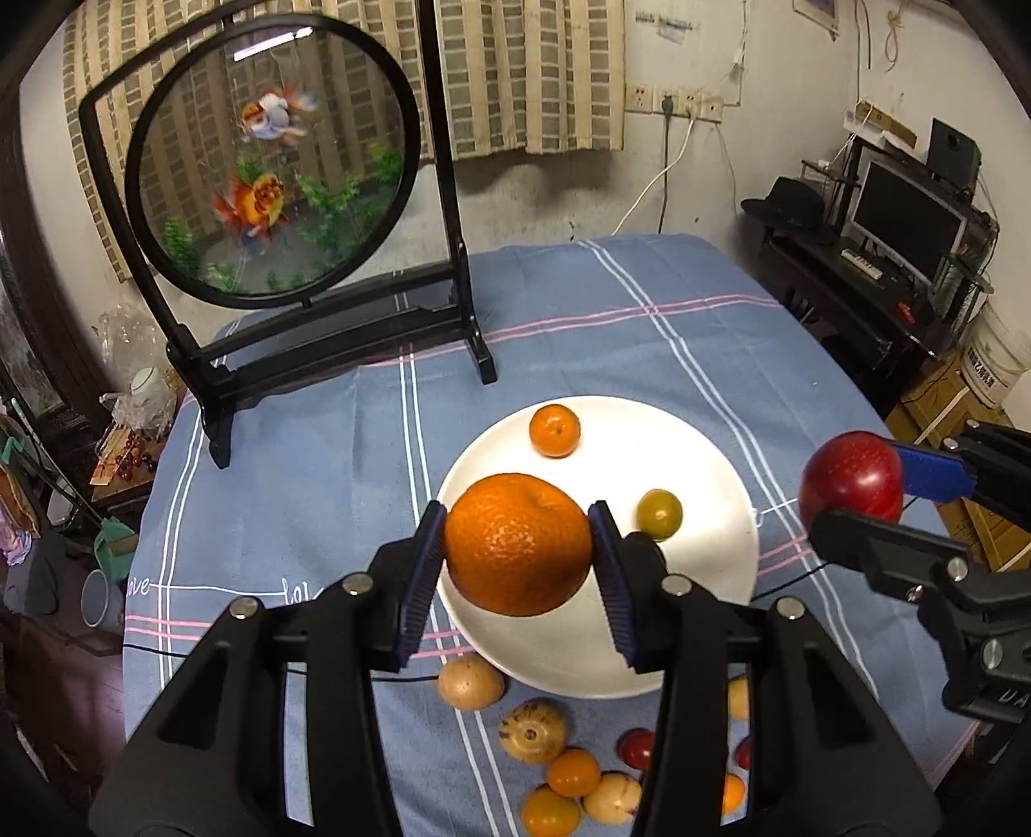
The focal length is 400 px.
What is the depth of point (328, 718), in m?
0.041
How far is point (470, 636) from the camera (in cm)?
22.7
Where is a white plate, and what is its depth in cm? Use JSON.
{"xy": [631, 449], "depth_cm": 34.4}
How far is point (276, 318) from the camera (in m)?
0.367
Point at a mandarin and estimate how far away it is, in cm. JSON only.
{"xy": [517, 536], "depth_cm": 9.8}
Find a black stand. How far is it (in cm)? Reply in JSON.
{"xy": [223, 391], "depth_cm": 39.0}
